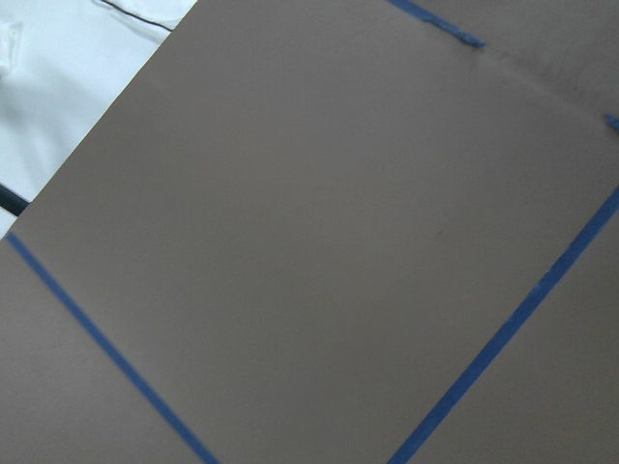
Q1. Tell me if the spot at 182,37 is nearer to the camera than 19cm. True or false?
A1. false

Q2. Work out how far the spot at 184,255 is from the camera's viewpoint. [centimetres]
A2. about 39.1cm

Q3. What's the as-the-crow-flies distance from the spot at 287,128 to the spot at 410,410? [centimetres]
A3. about 24.7cm

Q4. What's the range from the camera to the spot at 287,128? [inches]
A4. about 15.4in

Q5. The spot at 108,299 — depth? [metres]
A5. about 0.401m

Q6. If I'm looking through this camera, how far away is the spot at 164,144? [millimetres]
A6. about 416mm

